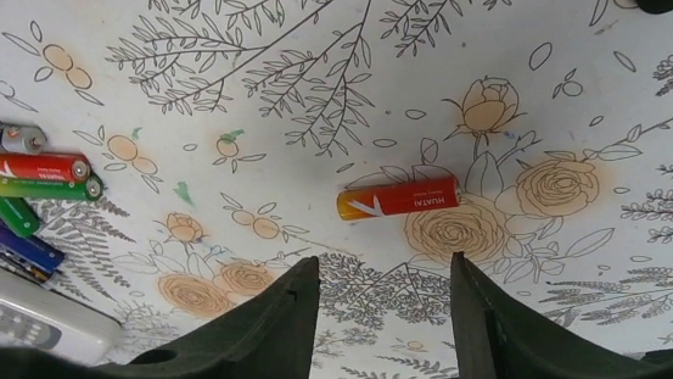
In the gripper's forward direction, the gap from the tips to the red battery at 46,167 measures 4.5 cm.
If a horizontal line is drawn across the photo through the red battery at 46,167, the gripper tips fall below it.
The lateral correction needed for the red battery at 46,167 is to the left.
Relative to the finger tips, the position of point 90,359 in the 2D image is lower.
